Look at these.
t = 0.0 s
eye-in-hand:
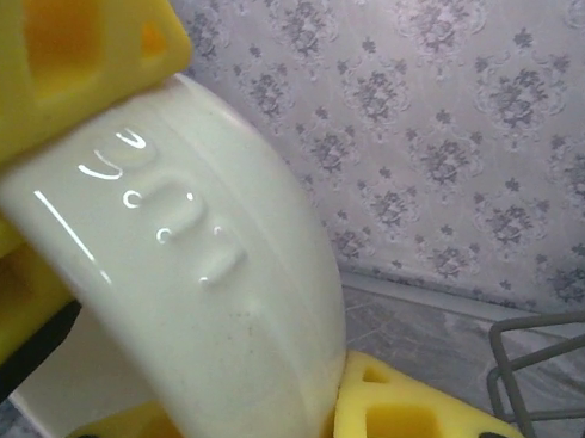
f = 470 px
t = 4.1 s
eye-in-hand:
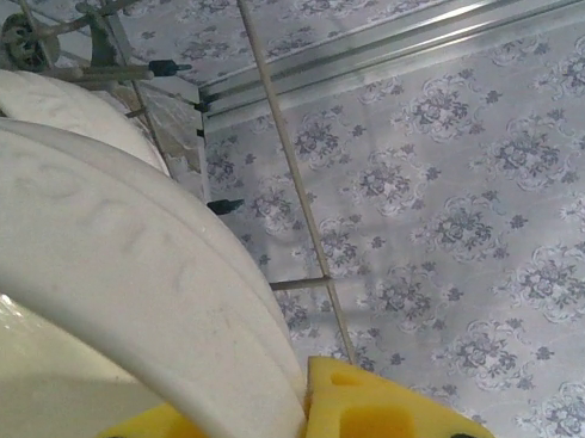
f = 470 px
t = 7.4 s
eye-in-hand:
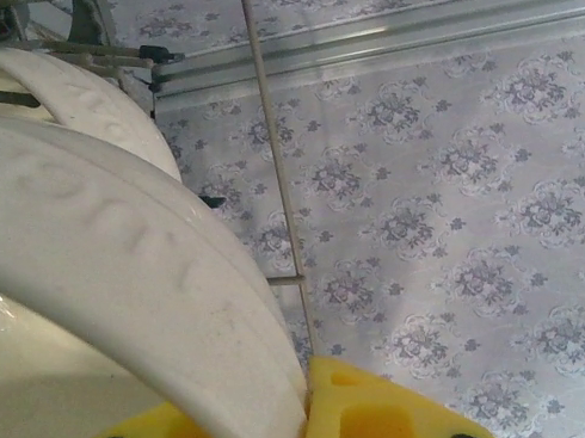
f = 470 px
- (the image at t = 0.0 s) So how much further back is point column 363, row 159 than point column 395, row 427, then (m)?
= 0.394
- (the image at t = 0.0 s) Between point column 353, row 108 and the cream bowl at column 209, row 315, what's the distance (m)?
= 0.401
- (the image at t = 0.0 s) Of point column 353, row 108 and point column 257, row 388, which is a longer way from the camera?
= point column 353, row 108
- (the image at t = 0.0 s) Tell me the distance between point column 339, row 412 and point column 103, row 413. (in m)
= 0.092
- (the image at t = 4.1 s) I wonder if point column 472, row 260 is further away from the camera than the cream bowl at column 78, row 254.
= yep
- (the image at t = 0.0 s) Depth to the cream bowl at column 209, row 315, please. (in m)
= 0.054
